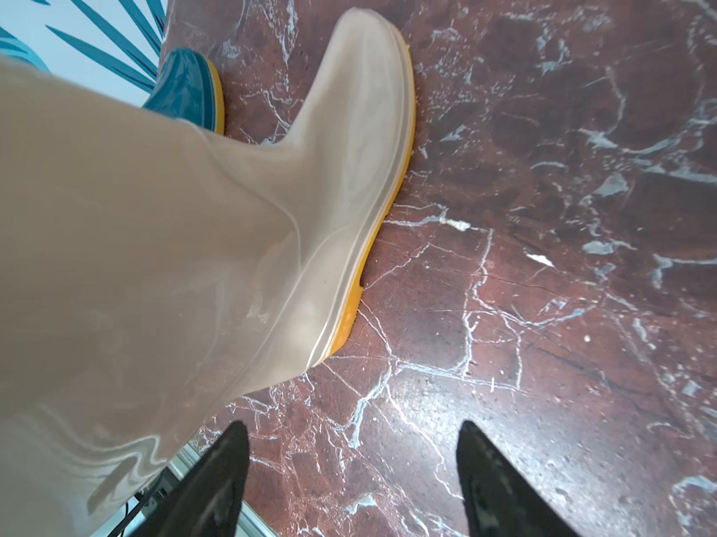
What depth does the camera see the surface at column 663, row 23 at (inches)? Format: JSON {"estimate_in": 6.2}
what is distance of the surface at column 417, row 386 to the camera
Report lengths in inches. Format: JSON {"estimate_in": 8.7}
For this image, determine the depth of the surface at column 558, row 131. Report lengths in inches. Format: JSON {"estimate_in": 7.1}
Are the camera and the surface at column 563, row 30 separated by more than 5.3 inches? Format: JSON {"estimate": true}
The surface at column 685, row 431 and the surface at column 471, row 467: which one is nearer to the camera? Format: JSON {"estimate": "surface at column 471, row 467"}
